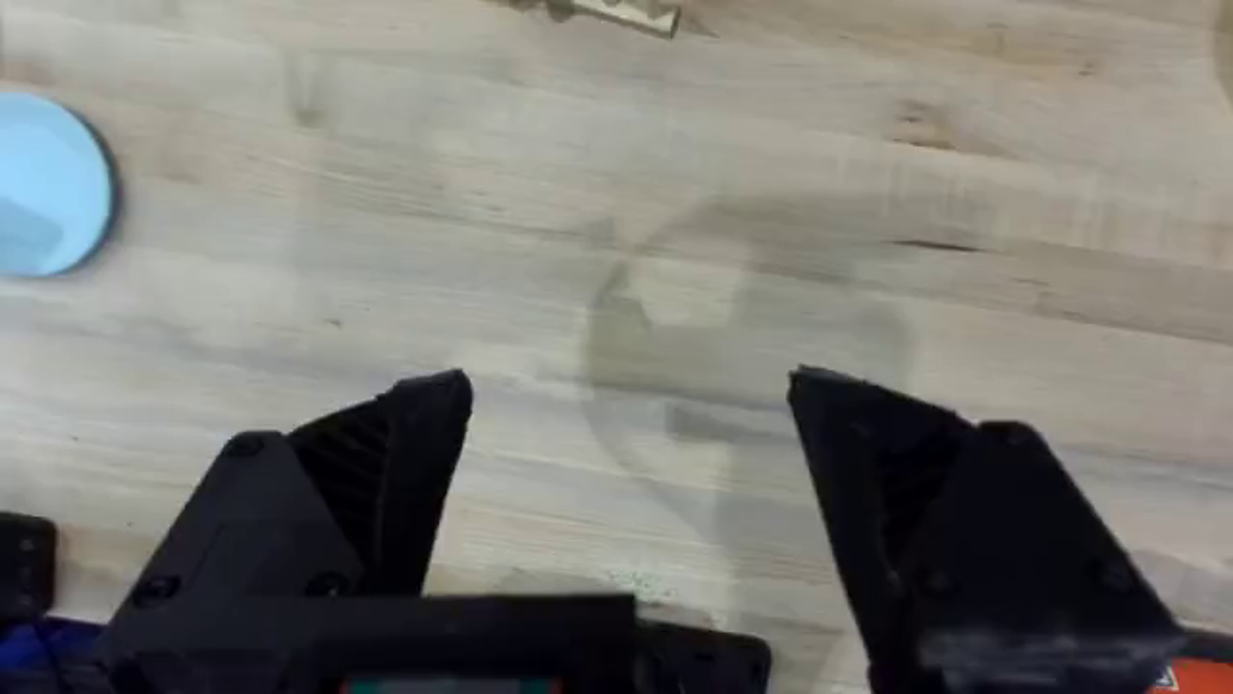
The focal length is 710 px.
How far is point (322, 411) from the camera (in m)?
0.47
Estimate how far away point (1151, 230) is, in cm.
43.3
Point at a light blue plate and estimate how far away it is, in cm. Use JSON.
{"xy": [41, 184], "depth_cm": 45.0}
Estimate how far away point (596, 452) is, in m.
0.46
